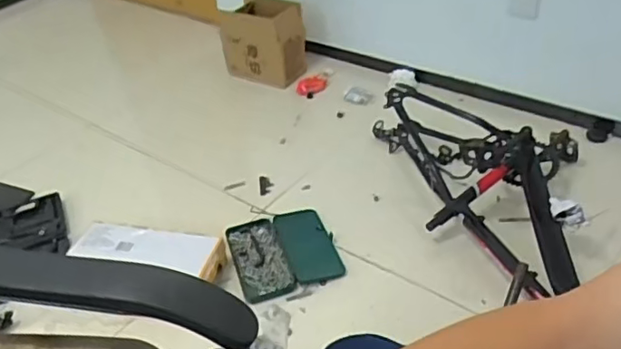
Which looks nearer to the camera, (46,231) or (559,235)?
(559,235)

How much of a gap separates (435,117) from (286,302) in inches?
25.53

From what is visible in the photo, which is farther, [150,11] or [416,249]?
[150,11]

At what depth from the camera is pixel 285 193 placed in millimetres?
1571

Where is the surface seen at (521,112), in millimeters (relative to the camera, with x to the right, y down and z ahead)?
(655, -190, 1801)

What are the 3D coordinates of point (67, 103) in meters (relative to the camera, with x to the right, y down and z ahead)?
(-0.814, -0.236, 1.968)

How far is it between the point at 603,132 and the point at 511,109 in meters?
0.272

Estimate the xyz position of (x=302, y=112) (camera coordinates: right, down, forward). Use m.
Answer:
(-0.026, -0.200, 1.908)

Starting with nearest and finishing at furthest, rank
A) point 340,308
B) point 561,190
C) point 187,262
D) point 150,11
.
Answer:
1. point 340,308
2. point 187,262
3. point 561,190
4. point 150,11

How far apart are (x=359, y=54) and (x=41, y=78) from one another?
1.102 meters

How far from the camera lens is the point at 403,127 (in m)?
1.689

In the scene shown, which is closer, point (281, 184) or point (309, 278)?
point (309, 278)

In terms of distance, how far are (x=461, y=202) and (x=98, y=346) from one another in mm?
1025

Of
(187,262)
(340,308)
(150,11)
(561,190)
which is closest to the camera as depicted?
(340,308)

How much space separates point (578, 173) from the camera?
163.0 centimetres

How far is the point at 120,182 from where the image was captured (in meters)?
1.698

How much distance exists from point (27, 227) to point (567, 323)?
1.488 meters

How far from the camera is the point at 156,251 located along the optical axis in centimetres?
140.3

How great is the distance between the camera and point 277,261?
1380 millimetres

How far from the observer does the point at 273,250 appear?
140.6cm

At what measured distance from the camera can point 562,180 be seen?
159.0 centimetres

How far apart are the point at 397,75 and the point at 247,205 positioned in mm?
779

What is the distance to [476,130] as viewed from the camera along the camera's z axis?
1568mm
